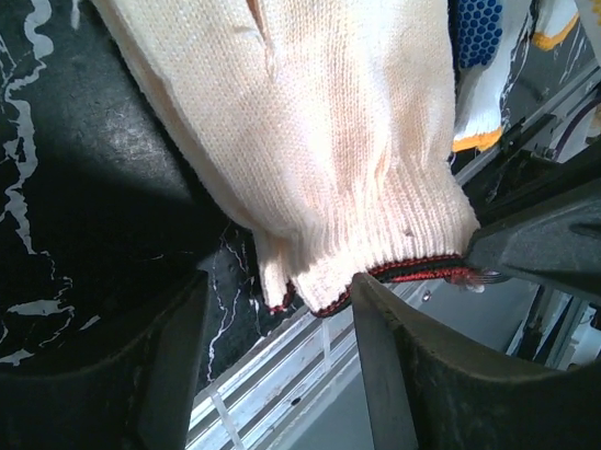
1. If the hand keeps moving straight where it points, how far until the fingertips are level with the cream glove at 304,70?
0.034 m
